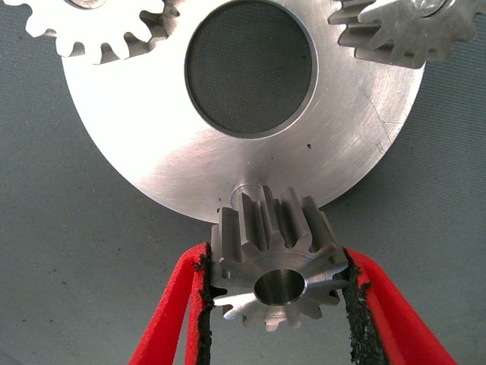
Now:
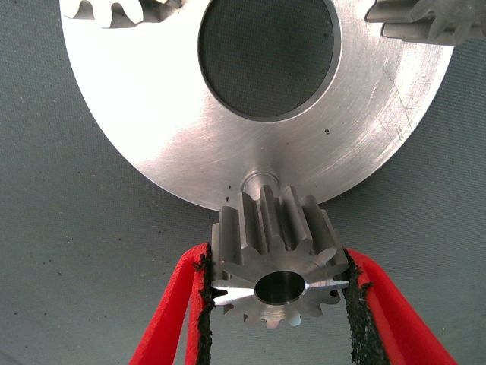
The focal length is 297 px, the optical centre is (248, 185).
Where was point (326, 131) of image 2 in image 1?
[309, 145]
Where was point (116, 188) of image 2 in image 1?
[114, 202]
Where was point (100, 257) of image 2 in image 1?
[101, 266]
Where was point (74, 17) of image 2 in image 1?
[70, 55]
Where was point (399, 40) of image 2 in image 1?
[372, 61]
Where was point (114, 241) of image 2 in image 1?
[114, 251]
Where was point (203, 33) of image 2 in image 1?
[189, 59]
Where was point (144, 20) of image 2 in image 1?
[131, 55]
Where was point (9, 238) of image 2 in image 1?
[17, 250]
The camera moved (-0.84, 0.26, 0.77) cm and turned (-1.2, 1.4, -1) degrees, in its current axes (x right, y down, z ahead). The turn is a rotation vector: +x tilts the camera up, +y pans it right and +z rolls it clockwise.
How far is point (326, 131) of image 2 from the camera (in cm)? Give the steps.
Match in image 1: (309, 145)
Lens distortion: small
Corrected for the turn = (309, 145) rotated by (1.2, -1.4, 1) degrees = (302, 140)
Parallax in x = 302 - 326 = -24 px
Pixels from centre = 302 - 248 = 54 px
Depth = (focal length * move right - pixels from centre * move ahead) / parallax = (297 * (-0.84) - 54 * 0.77) / (-24) = (-249.48 - 41.58) / (-24) = -291.06 / (-24) = 12.1 cm
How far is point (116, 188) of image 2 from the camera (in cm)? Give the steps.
Match in image 1: (114, 202)
Lens distortion: small
Corrected for the turn = (114, 202) rotated by (1.2, -1.4, 1) degrees = (105, 193)
Parallax in x = 105 - 116 = -11 px
Pixels from centre = 105 - 248 = -143 px
Depth = (focal length * move right - pixels from centre * move ahead) / parallax = (297 * (-0.84) - (-143) * 0.77) / (-11) = (-249.48 - (-110.11)) / (-11) = -139.37 / (-11) = 12.7 cm
